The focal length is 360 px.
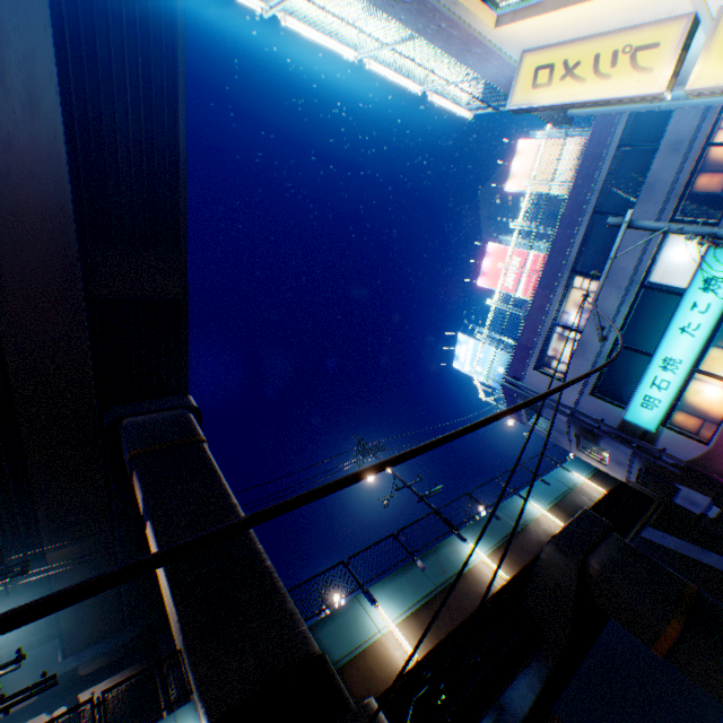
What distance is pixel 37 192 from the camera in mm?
12672

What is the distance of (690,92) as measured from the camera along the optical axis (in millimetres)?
4949

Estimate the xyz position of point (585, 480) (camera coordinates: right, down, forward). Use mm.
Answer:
(12949, 6882, 20875)

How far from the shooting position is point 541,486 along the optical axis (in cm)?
1970

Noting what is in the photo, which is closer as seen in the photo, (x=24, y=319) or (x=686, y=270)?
(x=24, y=319)

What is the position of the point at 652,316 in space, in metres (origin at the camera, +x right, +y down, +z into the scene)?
(12.98, -1.99, 16.12)

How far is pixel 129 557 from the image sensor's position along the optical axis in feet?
66.0

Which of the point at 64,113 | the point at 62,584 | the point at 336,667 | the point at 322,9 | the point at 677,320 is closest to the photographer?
the point at 322,9

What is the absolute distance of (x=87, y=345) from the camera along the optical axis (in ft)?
50.4

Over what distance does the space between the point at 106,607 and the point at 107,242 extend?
67.3ft

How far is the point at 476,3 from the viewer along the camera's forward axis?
5711mm

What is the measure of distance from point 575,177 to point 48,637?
38.2 m

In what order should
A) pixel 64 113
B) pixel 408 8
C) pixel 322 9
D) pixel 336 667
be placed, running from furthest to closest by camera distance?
pixel 64 113 > pixel 336 667 > pixel 322 9 > pixel 408 8

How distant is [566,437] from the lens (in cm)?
2028

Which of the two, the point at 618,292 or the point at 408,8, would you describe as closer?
the point at 408,8

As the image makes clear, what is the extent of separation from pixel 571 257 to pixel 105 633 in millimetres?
33686

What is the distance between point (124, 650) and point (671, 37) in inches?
1321

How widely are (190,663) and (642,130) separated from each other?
993 inches

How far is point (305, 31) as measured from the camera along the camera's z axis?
7523mm

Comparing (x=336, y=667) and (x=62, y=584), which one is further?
(x=62, y=584)

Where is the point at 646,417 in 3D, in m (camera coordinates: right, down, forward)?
(12.67, 2.48, 16.06)

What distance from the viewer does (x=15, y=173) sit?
1217 cm

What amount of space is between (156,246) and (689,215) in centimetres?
2302
